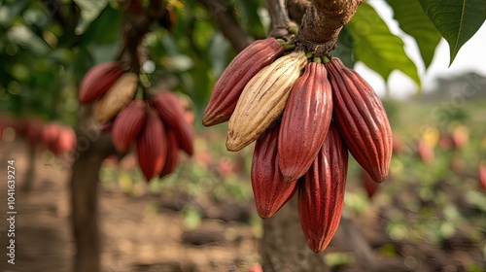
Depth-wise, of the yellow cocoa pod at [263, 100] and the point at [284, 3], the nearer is the yellow cocoa pod at [263, 100].
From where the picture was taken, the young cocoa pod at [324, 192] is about one hundred thirteen centimetres away.
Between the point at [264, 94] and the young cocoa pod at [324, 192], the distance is seventeen centimetres.
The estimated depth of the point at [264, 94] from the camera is one hundred thirteen centimetres.
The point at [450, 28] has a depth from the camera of one hundred twenty-three centimetres.
